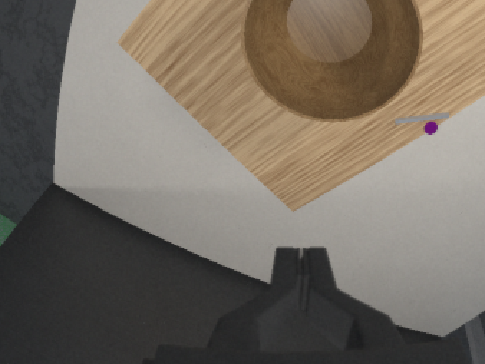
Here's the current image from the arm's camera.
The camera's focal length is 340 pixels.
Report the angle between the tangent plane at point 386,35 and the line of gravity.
30 deg.
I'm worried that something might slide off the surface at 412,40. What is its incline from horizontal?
80 deg.
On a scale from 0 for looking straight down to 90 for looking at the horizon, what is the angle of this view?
40 deg.
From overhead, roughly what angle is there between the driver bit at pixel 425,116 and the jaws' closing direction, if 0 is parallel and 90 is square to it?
13 deg.
